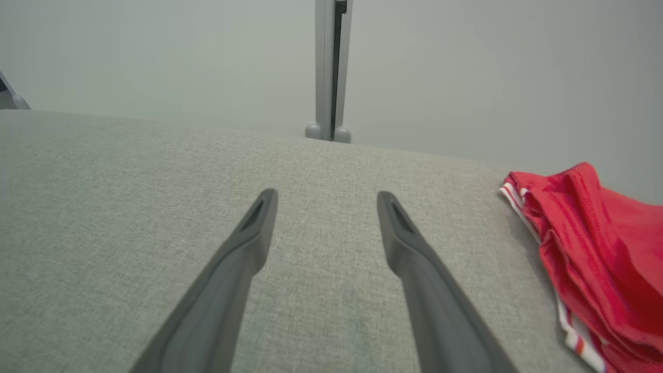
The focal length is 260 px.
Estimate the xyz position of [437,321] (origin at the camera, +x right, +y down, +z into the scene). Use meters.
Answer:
(0.026, 0.033, 0.060)

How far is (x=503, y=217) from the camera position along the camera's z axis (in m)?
0.21

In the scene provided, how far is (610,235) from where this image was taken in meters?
0.16

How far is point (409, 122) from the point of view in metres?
0.55

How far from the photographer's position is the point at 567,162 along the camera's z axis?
524 mm

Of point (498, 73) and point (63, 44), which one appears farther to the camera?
point (63, 44)

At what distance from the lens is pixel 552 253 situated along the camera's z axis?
0.538ft

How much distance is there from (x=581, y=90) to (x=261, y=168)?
57.9cm

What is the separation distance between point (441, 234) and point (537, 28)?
1.469ft

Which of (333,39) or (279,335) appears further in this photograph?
(333,39)

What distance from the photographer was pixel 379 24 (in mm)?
456

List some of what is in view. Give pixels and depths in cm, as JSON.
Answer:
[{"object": "striped hem", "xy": [581, 343], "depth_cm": 13.0}, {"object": "grey post", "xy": [326, 68], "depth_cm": 52.8}]

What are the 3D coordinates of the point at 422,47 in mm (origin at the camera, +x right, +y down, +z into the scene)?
(170, -251, 462)

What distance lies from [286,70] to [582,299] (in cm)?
56.0

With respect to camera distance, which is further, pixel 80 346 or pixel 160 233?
pixel 160 233

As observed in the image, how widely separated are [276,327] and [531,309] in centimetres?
15.2

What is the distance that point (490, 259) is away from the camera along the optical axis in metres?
0.18

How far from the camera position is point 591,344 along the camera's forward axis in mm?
129
